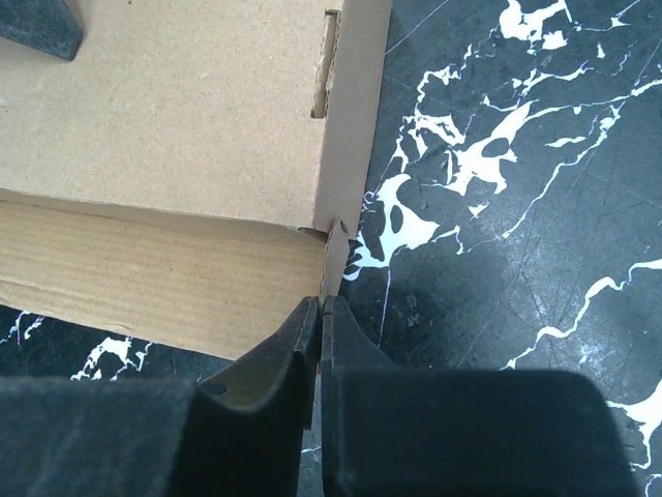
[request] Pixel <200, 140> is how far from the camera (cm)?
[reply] It's 13.2 cm away.
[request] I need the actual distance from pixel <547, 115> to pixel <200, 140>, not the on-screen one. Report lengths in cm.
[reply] About 11.6 cm.
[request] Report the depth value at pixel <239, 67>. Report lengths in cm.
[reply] 12.9 cm, roughly.
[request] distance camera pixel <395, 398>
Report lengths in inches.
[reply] About 1.3 in from the camera.
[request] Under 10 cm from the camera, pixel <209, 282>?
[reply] no
